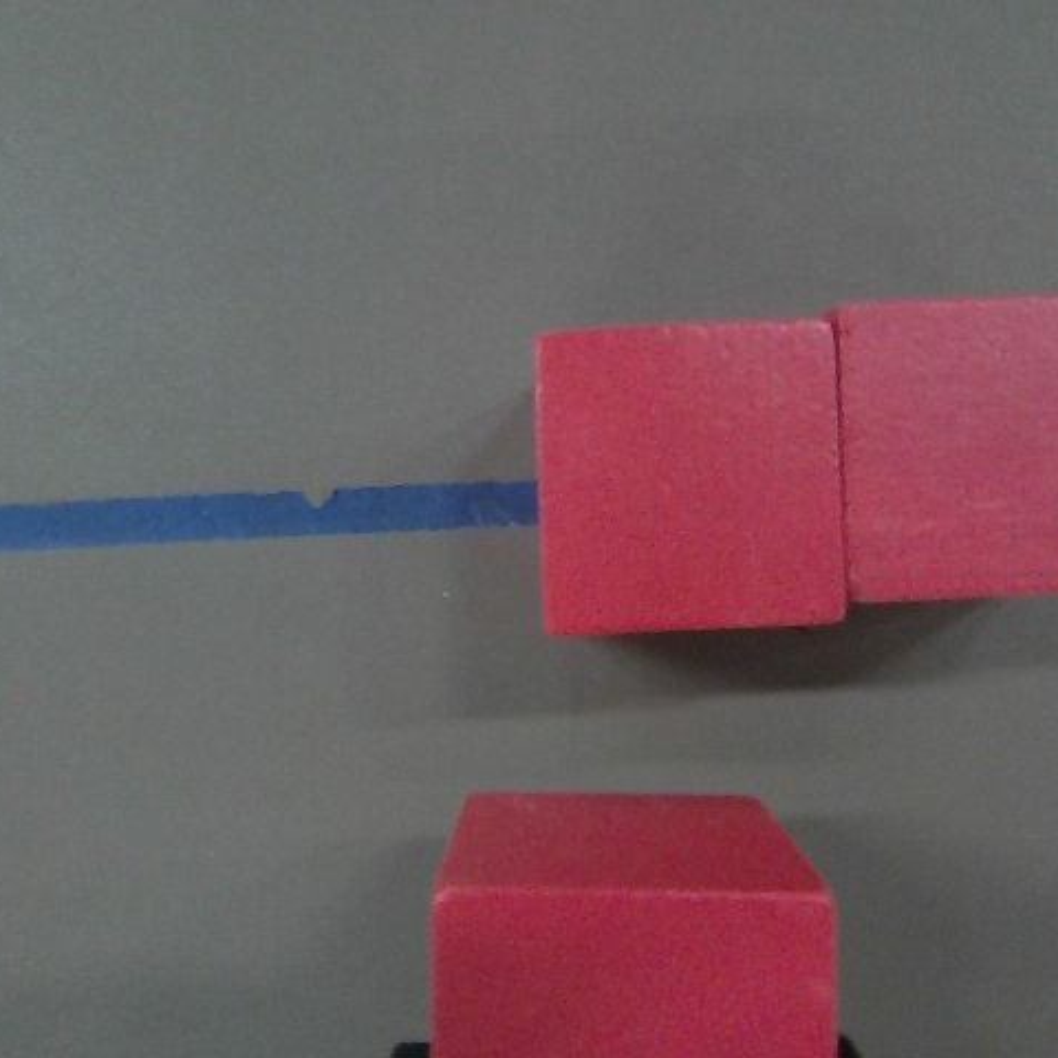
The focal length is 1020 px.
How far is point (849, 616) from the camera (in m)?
0.218
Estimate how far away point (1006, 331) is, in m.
0.173
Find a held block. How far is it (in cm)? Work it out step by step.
Pixel: (635, 924)
Edges: (430, 924), (838, 924)
Span in the image = 838 - 430 = 408 px
Actual span: about 5.4 cm
Distance = focal length * actual span / span in the image = 1020 * 5.4 / 408 = 13.5 cm
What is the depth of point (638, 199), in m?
0.220
